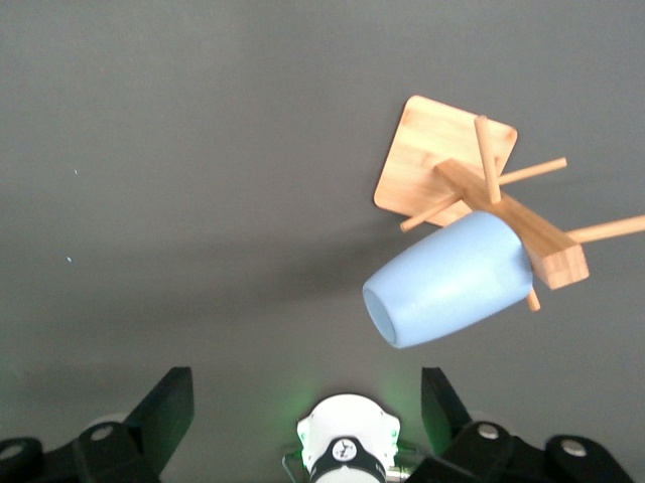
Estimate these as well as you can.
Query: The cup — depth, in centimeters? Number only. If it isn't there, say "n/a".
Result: 26.4
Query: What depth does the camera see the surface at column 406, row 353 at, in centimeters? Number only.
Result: 65.8
